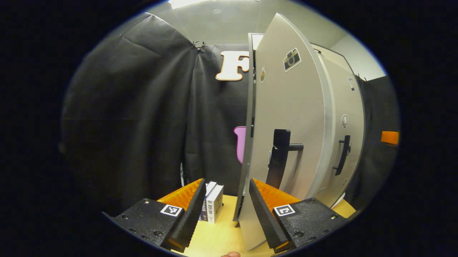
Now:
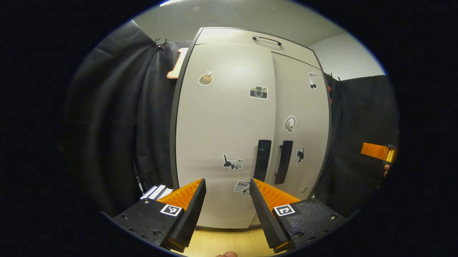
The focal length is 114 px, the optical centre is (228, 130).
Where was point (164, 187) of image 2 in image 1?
[215, 183]
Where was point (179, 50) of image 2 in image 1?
[222, 53]
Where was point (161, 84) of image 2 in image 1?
[209, 85]
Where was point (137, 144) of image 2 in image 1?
[186, 142]
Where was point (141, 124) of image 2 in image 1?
[191, 123]
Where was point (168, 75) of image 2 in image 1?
[217, 77]
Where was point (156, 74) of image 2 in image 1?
[202, 76]
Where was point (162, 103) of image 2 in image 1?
[214, 103]
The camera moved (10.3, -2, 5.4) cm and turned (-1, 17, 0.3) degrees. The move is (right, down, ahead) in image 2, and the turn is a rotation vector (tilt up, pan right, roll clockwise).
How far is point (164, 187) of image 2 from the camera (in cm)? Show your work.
Same point in image 1: (215, 183)
Lens distortion: too large to triangulate
Depth by eye ≈ 46.2 cm
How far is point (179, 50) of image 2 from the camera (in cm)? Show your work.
Same point in image 1: (222, 53)
Lens distortion: too large to triangulate
Depth by eye ≈ 56.1 cm
